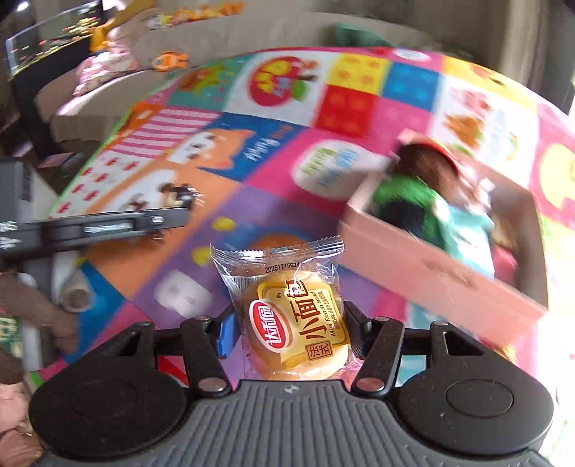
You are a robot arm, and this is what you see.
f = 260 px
Which lies at a shorter distance from the camera: the spot at pixel (197, 26) or the spot at pixel (313, 268)?
Answer: The nearer one is the spot at pixel (313, 268).
Any pink box in view? Answer yes or no.
Answer: Yes
Which is the far one, the spot at pixel (495, 286) or the spot at pixel (286, 338)?
Answer: The spot at pixel (495, 286) is deeper.
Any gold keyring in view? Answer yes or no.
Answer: No
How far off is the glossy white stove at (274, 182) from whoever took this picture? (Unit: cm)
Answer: I can't spot any glossy white stove.
Locate the wrapped mini bread and estimate the distance from the camera (cm).
Answer: (296, 323), 11.2 centimetres
